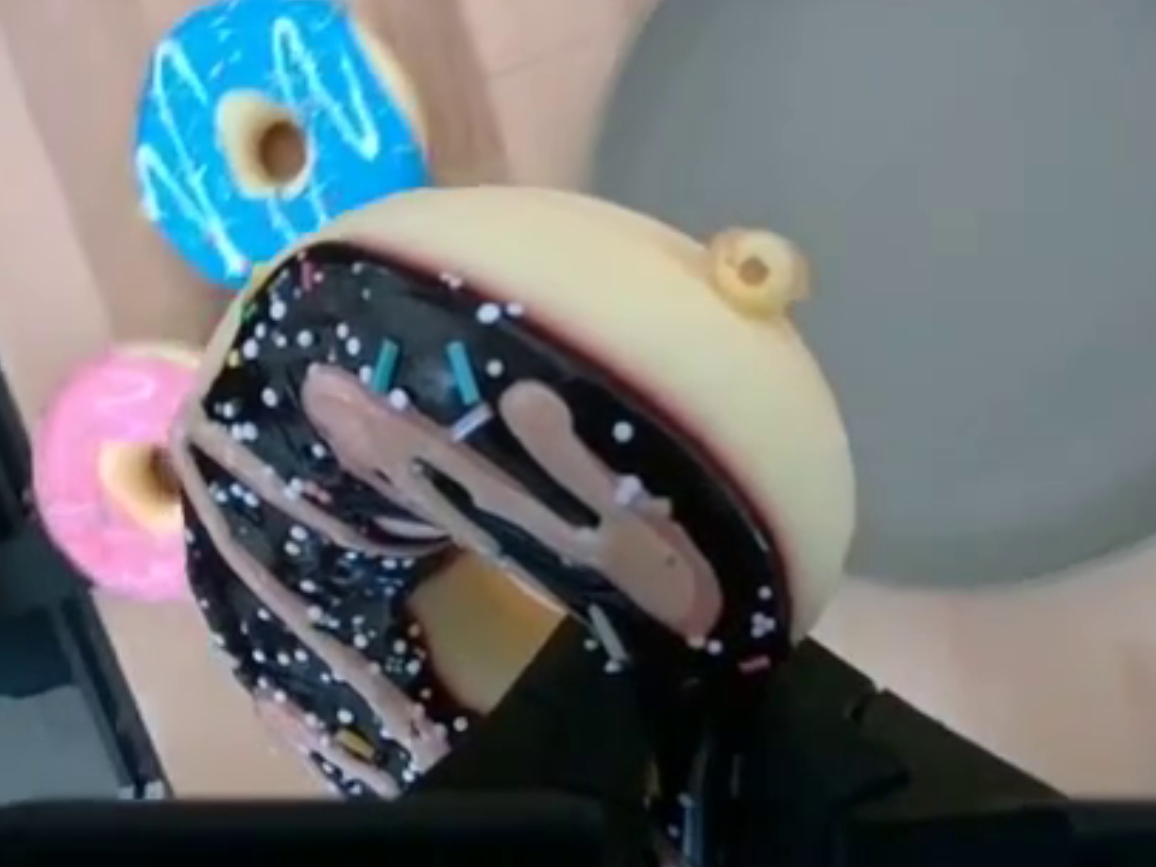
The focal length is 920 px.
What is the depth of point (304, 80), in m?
0.242
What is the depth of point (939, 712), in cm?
28.3
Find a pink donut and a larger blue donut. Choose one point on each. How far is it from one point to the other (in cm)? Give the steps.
Pink donut: at (106, 491), depth ≈ 28.1 cm
Larger blue donut: at (270, 46), depth ≈ 24.1 cm
Offset across the image ≈ 13.5 cm
Depth offset = 28.1 − 24.1 = 4.0 cm
Total distance = √(offset across the image² + depth offset²) = √(13.5² + 4.0²) = 14.1 cm
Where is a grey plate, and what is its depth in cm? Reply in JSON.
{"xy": [1052, 126], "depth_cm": 24.0}
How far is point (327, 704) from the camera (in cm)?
10.6
